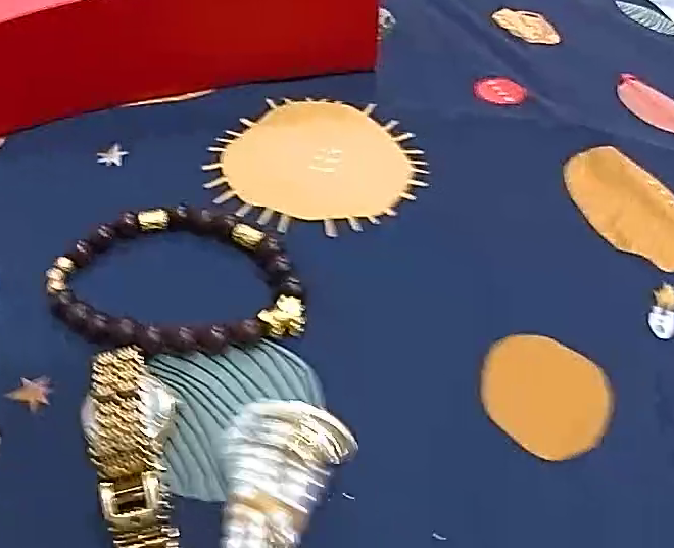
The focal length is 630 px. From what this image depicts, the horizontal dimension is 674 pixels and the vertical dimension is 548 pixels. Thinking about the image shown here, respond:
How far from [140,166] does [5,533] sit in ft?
0.424

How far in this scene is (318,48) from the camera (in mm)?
239

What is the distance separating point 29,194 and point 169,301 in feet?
0.251

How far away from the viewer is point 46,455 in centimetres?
13.6

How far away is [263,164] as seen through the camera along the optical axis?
207mm

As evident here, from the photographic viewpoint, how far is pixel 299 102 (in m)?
0.233

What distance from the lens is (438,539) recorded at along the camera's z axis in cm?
12.5

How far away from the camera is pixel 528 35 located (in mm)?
296

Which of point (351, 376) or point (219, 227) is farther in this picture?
point (219, 227)

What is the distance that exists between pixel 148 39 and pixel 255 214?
8.6 centimetres

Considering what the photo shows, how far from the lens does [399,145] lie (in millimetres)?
217

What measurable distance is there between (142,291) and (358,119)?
10.4 cm

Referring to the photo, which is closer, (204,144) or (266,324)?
(266,324)

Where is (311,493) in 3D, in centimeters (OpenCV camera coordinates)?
(-0.5, 4.6, 12.9)

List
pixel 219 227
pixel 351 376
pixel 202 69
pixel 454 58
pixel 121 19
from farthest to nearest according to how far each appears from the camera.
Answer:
pixel 454 58 → pixel 202 69 → pixel 121 19 → pixel 219 227 → pixel 351 376

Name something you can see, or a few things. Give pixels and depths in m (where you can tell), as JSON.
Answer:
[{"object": "pearl bracelet", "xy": [259, 535]}, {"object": "gold watch", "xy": [132, 475], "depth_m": 0.126}, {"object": "dark bead bracelet", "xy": [172, 285]}, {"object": "empty red box", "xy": [91, 15], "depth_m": 0.203}]

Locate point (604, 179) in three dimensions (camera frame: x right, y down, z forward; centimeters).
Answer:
(9.6, -3.8, 21.5)

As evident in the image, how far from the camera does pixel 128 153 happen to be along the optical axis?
21.3 centimetres
